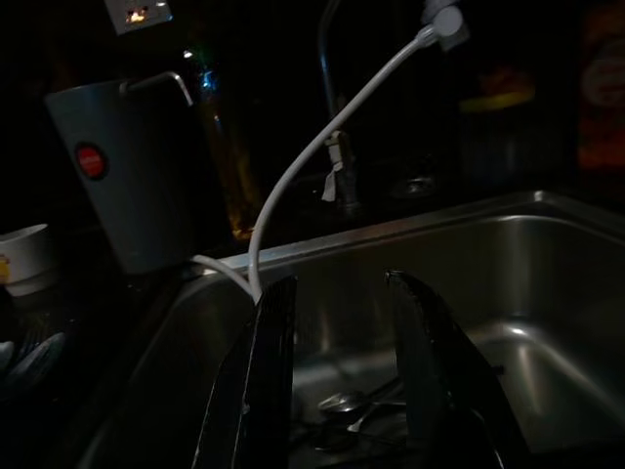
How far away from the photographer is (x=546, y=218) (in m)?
0.486

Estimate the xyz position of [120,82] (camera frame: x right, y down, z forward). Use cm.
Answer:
(-22.4, -16.7, 47.2)

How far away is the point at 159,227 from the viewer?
528 mm

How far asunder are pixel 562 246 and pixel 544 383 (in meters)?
0.167

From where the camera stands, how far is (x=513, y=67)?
1.749 ft

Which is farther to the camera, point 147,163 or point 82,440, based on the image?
point 147,163

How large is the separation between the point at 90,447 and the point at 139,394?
0.260 ft

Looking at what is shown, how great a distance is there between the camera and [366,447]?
1.537ft

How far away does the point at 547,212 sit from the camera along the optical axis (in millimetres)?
496

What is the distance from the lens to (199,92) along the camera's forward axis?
51.9 centimetres

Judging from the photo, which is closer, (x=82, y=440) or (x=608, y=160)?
(x=82, y=440)

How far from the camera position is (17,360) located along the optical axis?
0.331 metres

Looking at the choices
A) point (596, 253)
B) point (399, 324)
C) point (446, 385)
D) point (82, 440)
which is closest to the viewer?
point (446, 385)

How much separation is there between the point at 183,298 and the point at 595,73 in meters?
0.589

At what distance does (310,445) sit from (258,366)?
48.1cm

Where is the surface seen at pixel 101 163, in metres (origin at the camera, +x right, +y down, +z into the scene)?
(-0.257, -0.073, 0.490)

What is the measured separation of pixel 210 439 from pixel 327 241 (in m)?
0.494

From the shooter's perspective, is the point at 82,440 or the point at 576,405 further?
the point at 576,405

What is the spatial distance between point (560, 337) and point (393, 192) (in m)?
0.291

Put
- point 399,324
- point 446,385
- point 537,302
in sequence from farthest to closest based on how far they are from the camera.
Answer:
point 537,302
point 399,324
point 446,385

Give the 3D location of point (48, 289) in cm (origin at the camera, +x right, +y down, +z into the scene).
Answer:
(-36.6, 9.3, 55.5)

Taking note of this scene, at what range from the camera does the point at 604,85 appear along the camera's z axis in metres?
0.487

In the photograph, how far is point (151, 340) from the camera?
427mm
